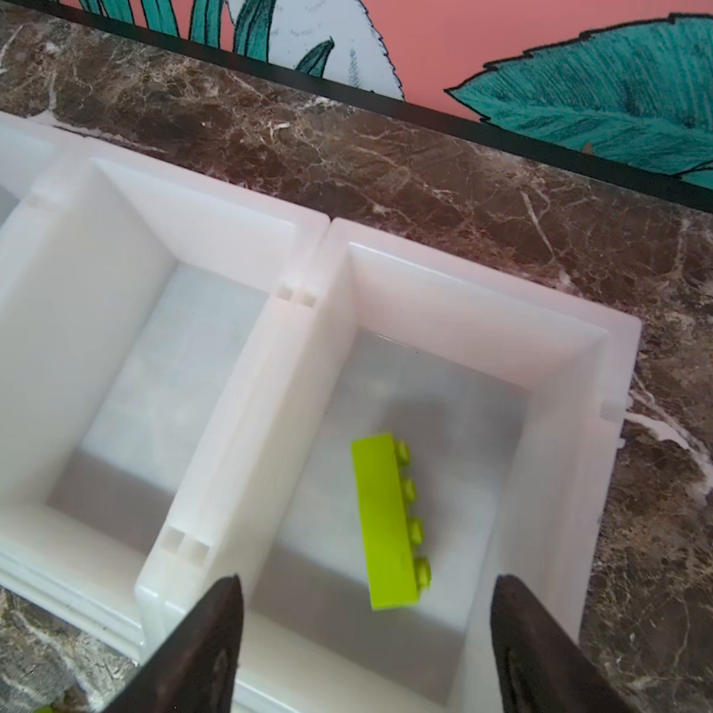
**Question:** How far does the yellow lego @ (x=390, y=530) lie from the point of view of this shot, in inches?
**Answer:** 7.0 in

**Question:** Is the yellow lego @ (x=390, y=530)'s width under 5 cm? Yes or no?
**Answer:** yes

